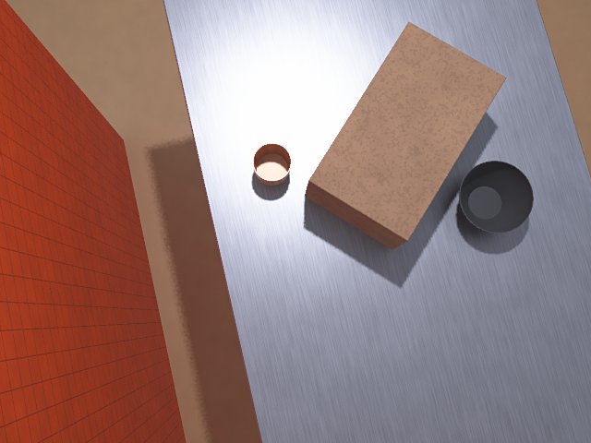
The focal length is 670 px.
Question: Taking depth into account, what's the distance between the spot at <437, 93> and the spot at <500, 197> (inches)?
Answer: 7.4 inches

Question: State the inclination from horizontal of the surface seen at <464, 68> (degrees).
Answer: 0°

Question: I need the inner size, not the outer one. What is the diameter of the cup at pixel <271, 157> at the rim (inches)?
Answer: 1.9 inches

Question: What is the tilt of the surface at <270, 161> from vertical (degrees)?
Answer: 90°

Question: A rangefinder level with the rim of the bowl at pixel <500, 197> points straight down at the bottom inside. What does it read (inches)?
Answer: 1.9 inches

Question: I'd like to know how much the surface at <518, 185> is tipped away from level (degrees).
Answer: 65°

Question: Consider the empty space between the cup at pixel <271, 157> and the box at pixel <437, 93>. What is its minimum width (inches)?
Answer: 1.2 inches

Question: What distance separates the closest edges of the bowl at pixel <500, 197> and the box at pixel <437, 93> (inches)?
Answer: 1.0 inches

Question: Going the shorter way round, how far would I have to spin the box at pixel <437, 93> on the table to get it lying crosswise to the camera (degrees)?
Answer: 58°

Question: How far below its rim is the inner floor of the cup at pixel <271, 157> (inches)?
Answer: 1.8 inches

